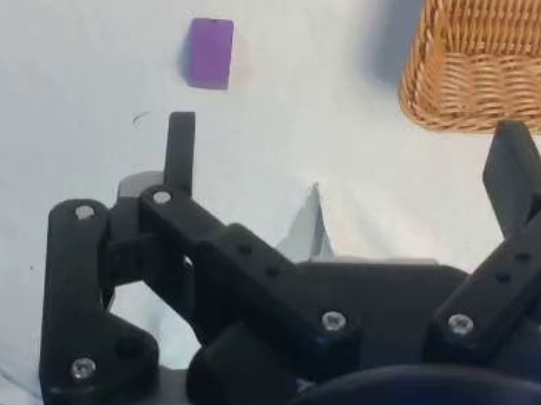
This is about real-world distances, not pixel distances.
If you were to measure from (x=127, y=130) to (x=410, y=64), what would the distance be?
0.773ft

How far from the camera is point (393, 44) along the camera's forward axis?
0.609 m

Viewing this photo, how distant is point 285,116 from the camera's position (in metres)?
0.653

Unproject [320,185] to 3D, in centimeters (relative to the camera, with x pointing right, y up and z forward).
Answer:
(4.1, 1.4, 69.7)

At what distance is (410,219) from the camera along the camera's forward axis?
2.381ft

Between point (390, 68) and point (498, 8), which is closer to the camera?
point (498, 8)

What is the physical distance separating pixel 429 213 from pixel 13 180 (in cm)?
35.3

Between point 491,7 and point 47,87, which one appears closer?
point 491,7

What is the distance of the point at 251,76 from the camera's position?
2.062 feet

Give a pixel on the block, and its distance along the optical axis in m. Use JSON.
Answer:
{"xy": [211, 53], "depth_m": 0.593}

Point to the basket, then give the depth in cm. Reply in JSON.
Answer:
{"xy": [537, 21], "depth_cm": 58.0}

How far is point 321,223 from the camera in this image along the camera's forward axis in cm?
72.5

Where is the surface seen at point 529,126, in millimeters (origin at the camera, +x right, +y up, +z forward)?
(172, 50, 582)

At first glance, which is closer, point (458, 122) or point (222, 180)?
point (458, 122)

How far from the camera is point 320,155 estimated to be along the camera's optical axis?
2.227 ft

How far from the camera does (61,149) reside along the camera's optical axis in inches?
26.75

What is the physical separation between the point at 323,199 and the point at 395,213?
0.216ft

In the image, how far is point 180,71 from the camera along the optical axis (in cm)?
62.5

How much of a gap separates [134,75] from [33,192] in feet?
0.515
